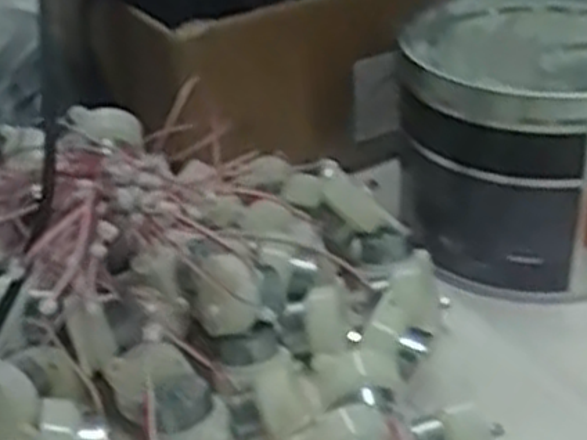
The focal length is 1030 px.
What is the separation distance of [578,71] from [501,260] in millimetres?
127

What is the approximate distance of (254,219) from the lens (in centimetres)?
48.5

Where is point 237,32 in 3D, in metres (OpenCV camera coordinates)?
(-0.027, -0.090, 0.494)

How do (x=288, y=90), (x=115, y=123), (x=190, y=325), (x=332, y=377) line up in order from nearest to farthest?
1. (x=332, y=377)
2. (x=190, y=325)
3. (x=115, y=123)
4. (x=288, y=90)

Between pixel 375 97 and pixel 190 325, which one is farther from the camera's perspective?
pixel 375 97

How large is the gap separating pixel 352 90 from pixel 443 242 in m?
0.11

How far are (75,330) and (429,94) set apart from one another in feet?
0.61

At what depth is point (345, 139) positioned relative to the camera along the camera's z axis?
568 millimetres

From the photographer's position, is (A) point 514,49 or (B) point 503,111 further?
(A) point 514,49

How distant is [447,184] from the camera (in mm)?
470

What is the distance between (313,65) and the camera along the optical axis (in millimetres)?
531

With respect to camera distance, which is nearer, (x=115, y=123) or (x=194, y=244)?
(x=194, y=244)

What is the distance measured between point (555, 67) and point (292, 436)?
0.878 feet

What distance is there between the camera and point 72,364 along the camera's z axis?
0.40 metres

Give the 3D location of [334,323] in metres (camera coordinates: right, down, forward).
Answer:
(0.017, 0.043, 0.433)

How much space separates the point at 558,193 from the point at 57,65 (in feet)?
0.93

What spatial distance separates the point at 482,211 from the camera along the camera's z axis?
0.47 metres

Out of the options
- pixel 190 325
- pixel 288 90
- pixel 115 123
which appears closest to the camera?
pixel 190 325

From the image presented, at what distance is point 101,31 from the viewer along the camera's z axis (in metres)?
0.54

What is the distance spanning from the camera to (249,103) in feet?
1.74

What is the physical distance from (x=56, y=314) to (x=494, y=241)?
0.648ft

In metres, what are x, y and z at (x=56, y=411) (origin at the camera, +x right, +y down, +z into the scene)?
(-0.089, 0.072, 0.379)

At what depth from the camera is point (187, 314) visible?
17.05 inches
